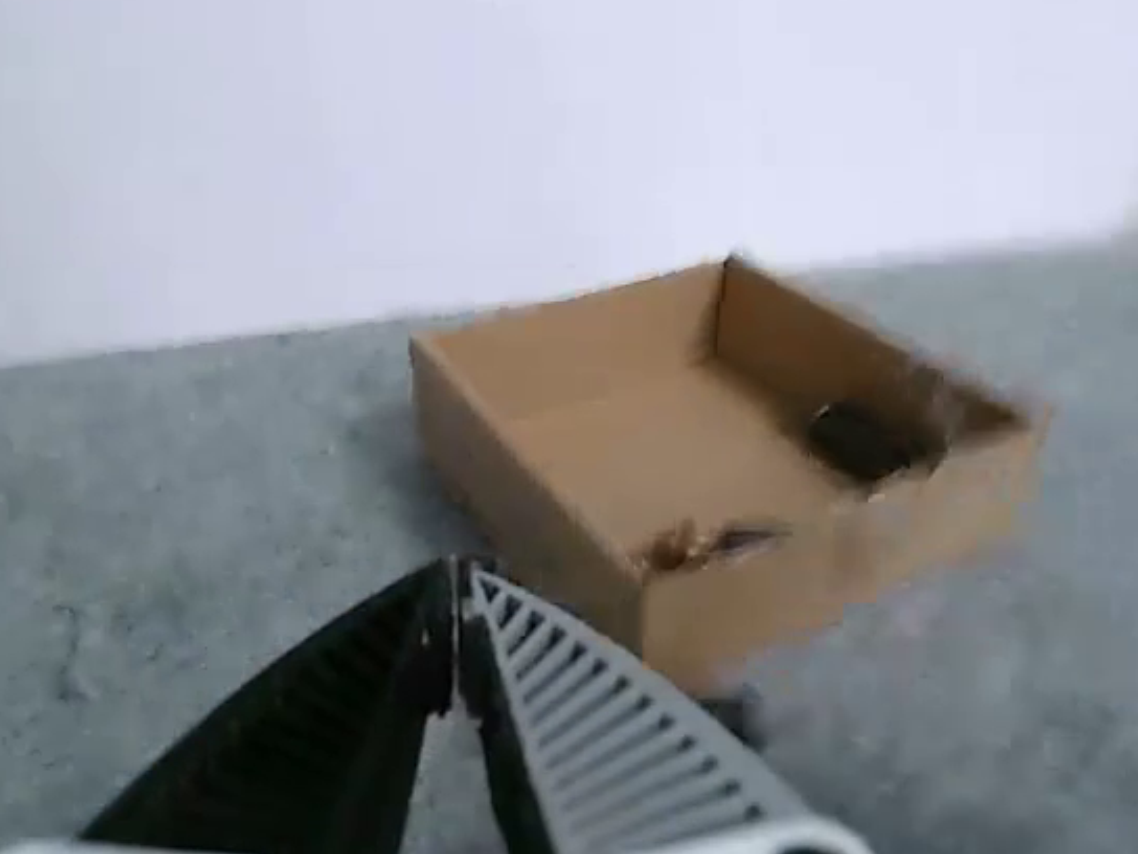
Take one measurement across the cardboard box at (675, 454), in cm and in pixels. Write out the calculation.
Actual size ≈ 17.9 cm
Opposite edges: (440, 333), (910, 576)
Size in pixels = √((910 - 440)² + (576 - 333)²) = 529 px
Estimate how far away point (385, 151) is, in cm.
43.1
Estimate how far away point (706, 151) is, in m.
0.457
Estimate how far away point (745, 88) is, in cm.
44.4
